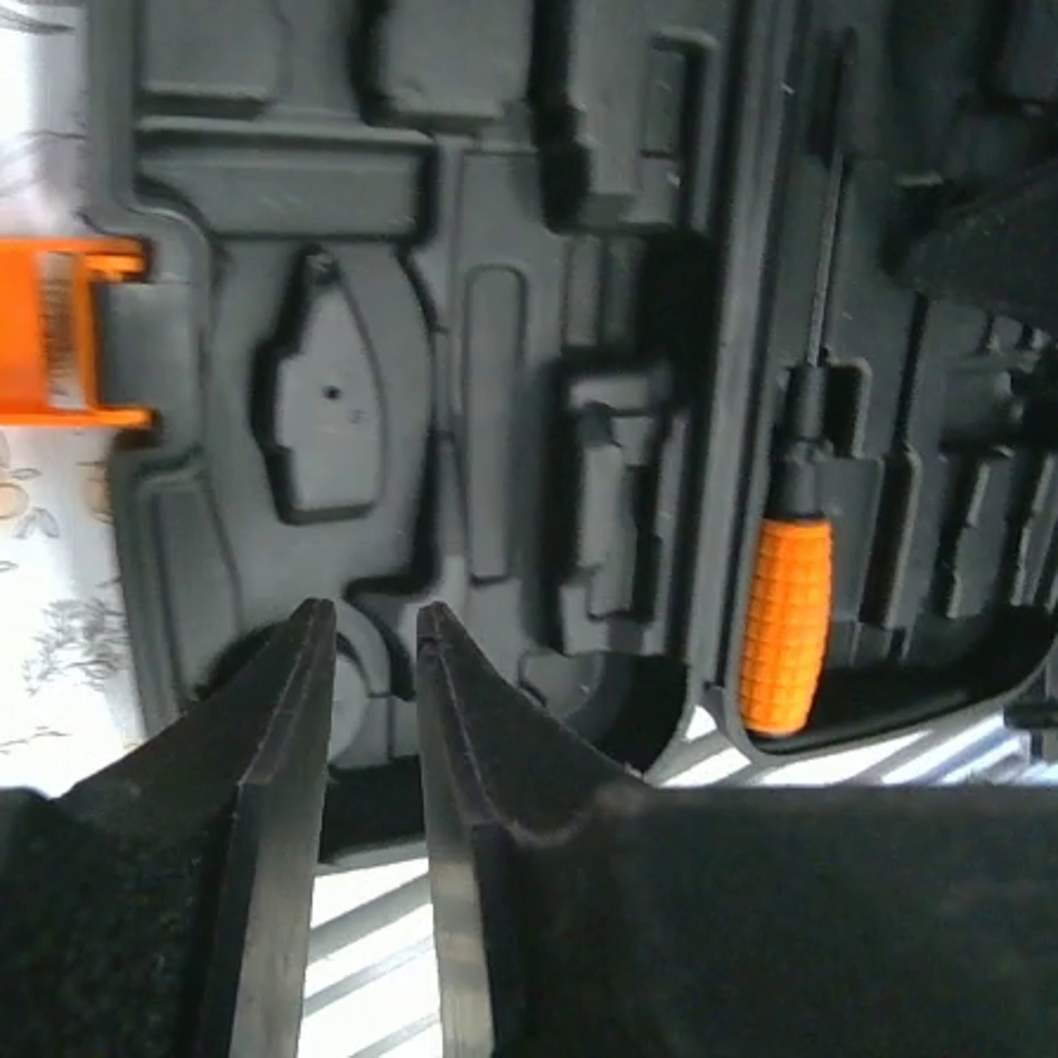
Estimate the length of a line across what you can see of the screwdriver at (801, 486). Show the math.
Real span ≈ 18.3 cm
Edges: (776, 734), (849, 30)
Span in pixels = √((849 - 776)² + (734 - 30)²) = 708 px
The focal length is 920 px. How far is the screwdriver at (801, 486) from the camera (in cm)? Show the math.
Distance from the camera = focal length × real span / span in pixels = 920 × 18.3 / 708 = 23.8 cm
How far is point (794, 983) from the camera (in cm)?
3.0
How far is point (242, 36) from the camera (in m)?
0.160
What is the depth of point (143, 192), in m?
0.168
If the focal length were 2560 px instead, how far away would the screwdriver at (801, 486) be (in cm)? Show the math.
Distance from the camera = focal length × real span / span in pixels = 2560 × 18.3 / 708 = 66.2 cm
